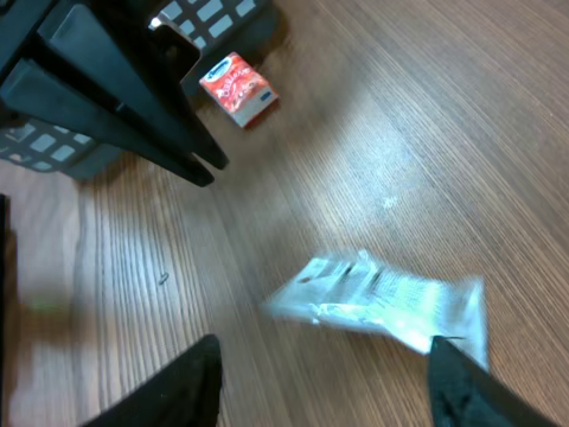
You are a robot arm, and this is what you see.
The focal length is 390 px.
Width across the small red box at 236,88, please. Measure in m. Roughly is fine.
0.05 m
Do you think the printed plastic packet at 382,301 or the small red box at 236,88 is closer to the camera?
The printed plastic packet
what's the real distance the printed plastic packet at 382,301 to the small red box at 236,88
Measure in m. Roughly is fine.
0.26 m
